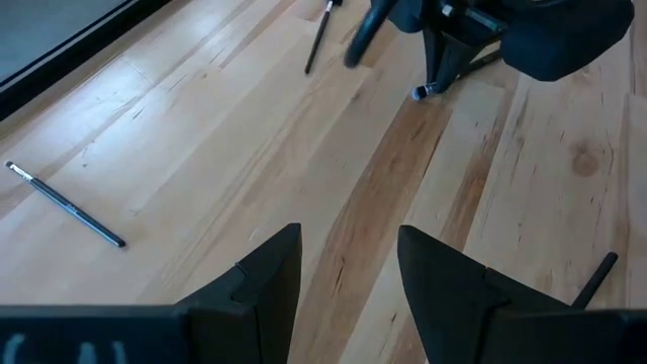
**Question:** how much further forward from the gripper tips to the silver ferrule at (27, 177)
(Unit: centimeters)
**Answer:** 15.0 cm.

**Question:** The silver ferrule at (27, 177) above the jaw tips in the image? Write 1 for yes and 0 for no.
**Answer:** 1.

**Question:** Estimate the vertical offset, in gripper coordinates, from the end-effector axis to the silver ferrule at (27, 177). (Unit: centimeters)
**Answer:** 2.8 cm down.

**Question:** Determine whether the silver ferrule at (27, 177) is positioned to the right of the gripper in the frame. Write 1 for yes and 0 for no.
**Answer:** 0

